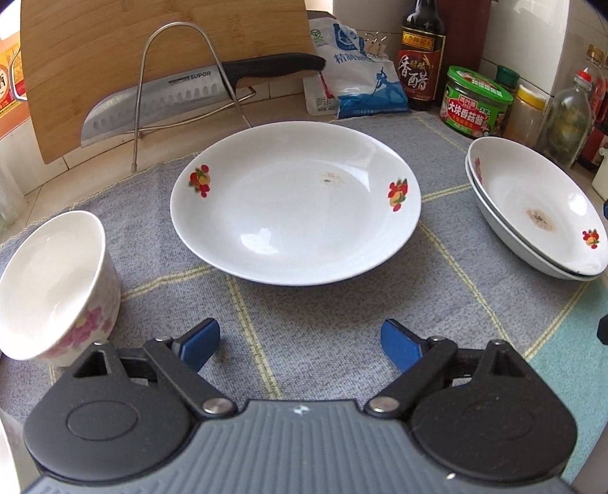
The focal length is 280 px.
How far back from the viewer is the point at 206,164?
0.740 ft

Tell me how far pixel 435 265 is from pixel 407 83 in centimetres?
30.9

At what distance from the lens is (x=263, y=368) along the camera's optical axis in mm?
147

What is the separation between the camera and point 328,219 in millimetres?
212

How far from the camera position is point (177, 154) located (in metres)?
0.287

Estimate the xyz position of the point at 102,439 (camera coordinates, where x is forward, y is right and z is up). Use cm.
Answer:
(3.8, -4.1, -3.8)

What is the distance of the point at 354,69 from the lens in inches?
12.01

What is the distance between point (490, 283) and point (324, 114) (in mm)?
288

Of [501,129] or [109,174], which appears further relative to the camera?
[501,129]

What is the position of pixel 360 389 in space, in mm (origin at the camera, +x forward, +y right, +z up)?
(139, 32, -72)

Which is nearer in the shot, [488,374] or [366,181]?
[488,374]

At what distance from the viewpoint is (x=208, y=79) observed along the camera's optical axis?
0.254 metres

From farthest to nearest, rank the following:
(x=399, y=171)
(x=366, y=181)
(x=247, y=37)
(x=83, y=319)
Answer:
1. (x=247, y=37)
2. (x=366, y=181)
3. (x=399, y=171)
4. (x=83, y=319)

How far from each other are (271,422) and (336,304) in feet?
0.403

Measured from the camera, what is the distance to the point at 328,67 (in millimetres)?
307

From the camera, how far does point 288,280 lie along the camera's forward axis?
144 mm

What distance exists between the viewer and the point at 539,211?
22.3cm

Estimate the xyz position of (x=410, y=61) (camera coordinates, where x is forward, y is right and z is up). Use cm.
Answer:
(31.3, 15.7, 27.8)

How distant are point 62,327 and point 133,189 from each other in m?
0.156

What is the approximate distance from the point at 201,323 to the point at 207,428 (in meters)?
0.090

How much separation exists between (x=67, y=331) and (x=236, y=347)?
9.6 cm

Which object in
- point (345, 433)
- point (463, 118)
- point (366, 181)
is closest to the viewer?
point (345, 433)
